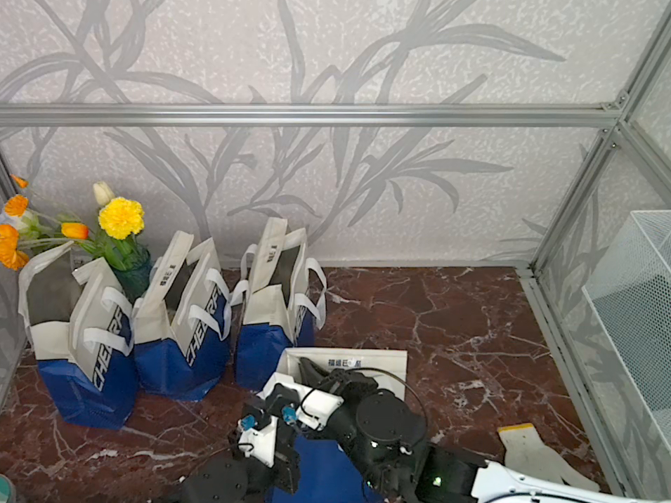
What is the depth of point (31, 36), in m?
0.870
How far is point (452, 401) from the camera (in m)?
1.001
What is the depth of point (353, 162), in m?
1.071
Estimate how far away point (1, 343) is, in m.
1.090
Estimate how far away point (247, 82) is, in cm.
93.6
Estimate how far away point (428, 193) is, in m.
1.133
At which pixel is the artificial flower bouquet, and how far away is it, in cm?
(20, 232), 92.8 cm
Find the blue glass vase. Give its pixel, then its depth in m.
(132, 262), 0.996 m
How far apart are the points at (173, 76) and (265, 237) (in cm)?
33.6
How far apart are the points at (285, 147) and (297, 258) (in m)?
0.292
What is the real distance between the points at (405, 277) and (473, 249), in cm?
20.0
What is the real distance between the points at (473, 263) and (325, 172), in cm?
45.2
